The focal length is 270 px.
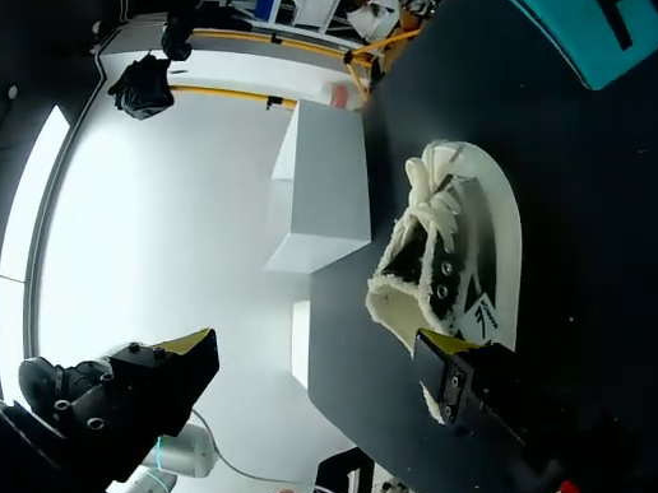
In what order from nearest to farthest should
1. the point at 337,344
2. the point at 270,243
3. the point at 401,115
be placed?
1. the point at 401,115
2. the point at 337,344
3. the point at 270,243

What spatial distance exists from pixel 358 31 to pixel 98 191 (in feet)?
7.959

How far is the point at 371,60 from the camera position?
174.4cm

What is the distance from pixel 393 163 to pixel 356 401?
42.1cm

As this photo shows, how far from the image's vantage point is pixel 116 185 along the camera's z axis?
135.3 cm

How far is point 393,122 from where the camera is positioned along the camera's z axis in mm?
407

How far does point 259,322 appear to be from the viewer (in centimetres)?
153.2

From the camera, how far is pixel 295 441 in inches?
57.05

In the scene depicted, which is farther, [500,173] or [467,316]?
[500,173]

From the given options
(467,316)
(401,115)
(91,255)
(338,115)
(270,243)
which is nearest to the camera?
(467,316)

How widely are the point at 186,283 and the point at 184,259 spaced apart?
146mm

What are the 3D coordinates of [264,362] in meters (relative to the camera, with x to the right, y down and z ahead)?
(-0.385, 0.707, 1.500)

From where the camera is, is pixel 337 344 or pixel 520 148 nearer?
pixel 520 148

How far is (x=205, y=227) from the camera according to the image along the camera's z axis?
1512mm

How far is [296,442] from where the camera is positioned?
144.9 cm

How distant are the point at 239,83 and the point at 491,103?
2.248 metres

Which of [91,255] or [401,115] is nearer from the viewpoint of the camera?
[401,115]

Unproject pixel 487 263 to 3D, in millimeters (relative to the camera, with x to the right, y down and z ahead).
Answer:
(120, 13, 178)

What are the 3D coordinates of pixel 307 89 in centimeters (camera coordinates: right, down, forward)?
(-16.8, -133.3, 201.6)

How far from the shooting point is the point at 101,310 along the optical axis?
3.951ft

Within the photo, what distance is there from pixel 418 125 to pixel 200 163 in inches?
62.42

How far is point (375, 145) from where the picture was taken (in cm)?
46.5

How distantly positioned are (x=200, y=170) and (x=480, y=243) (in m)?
1.724
